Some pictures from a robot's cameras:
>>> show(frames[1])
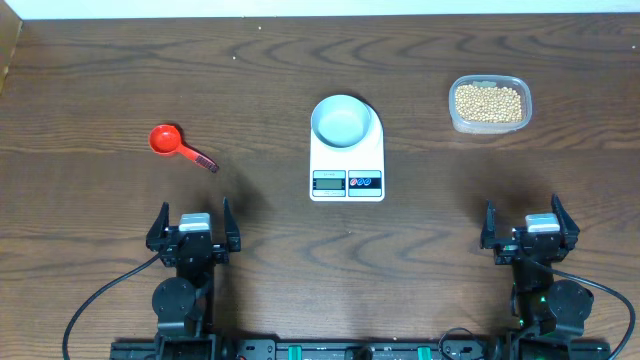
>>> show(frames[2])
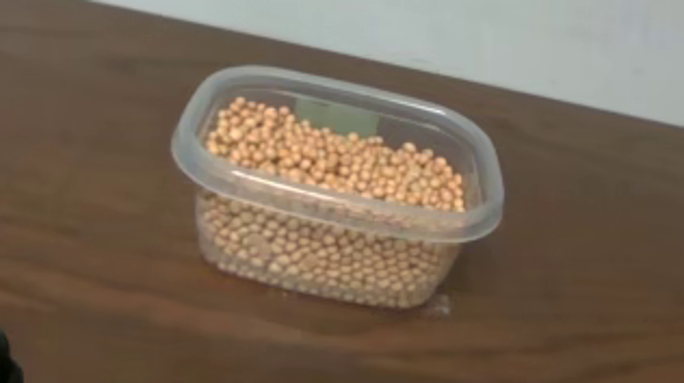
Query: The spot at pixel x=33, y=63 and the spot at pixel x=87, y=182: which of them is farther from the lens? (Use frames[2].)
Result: The spot at pixel x=33, y=63.
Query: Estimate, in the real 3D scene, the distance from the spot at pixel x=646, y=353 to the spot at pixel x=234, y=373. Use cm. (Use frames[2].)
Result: 21.4cm.
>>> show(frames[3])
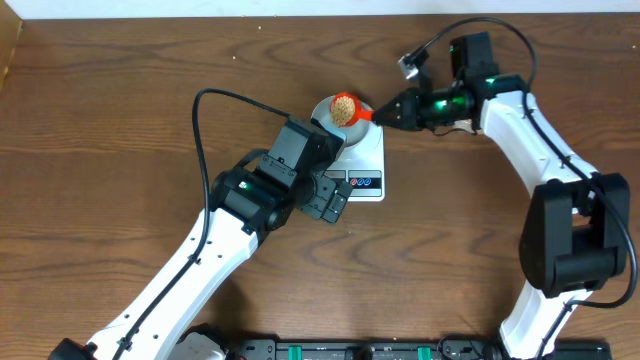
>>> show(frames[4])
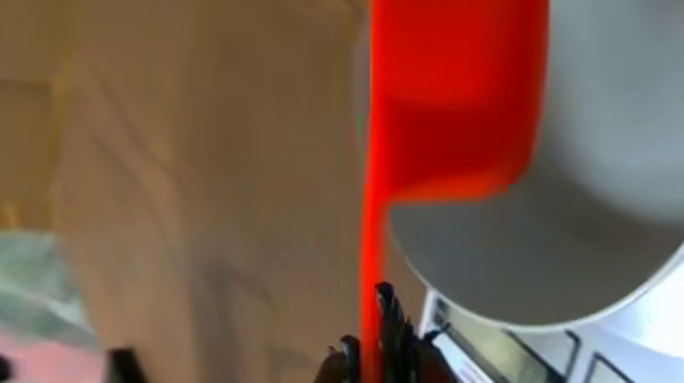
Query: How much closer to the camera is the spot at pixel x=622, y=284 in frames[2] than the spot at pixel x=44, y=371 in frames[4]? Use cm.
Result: 67.2cm.
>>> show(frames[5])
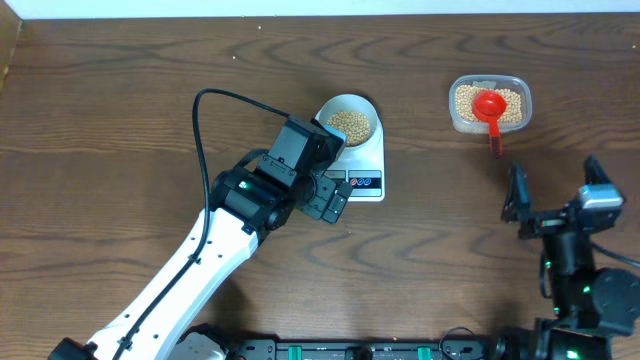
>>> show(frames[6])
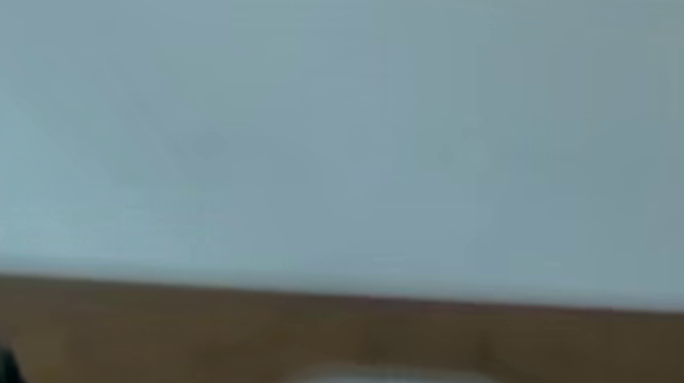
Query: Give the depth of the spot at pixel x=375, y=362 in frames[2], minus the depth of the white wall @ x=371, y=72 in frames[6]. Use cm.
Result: -26.2cm.
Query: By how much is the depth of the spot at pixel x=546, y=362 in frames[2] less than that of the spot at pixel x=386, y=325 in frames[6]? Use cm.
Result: 26.8cm.
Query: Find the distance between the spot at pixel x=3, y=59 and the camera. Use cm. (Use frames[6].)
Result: 60.8cm.
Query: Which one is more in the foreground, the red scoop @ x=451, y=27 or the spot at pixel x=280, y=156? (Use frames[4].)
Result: The red scoop @ x=451, y=27.
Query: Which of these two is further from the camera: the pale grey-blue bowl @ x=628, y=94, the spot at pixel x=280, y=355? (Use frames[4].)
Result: The spot at pixel x=280, y=355.
